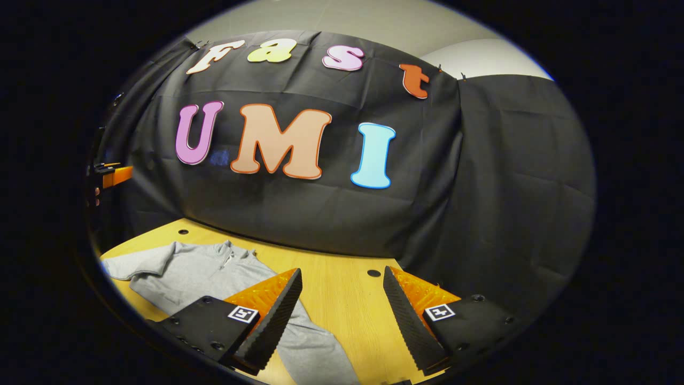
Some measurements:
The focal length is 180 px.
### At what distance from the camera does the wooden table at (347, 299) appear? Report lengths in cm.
42.1 cm.

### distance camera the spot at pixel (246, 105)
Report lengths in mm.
518 mm.

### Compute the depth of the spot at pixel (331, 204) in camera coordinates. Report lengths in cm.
68.2 cm.

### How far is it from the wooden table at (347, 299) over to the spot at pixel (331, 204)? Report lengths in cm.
40.8 cm.

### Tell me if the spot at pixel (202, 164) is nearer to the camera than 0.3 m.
No.

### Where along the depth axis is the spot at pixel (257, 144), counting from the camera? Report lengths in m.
0.588 m.

